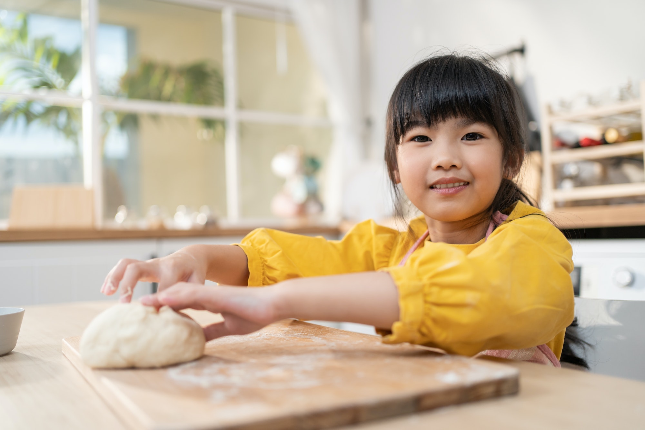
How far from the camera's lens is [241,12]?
3.11 meters

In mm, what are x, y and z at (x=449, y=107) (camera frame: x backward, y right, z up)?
(-778, 188, 159)

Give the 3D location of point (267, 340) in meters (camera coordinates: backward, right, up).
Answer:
(-0.64, -0.07, -0.15)

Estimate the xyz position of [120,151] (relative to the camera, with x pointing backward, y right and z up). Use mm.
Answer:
(-2719, -1048, 331)

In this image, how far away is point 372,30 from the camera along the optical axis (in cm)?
338

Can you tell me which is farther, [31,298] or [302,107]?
[302,107]

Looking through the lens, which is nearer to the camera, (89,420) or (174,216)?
(89,420)

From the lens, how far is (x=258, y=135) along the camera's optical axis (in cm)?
316

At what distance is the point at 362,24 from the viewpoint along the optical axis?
3441 mm

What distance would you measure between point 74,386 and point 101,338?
0.17 ft

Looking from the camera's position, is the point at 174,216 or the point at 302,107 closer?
the point at 174,216

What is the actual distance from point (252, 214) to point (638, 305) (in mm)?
2567

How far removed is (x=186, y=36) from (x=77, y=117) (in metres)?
0.75

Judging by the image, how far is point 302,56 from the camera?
3.31 m

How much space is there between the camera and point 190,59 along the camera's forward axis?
2.94 m

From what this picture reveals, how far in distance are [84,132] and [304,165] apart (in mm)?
1156

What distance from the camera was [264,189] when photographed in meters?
3.19

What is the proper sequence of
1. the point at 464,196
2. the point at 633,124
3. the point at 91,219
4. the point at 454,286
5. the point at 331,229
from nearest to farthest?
the point at 454,286 → the point at 464,196 → the point at 633,124 → the point at 91,219 → the point at 331,229

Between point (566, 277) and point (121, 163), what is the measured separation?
99.5 inches

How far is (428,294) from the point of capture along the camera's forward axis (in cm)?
54

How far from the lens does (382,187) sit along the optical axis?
9.29 feet

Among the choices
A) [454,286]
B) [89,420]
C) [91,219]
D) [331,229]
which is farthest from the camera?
[331,229]

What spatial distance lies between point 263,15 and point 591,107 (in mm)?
2024
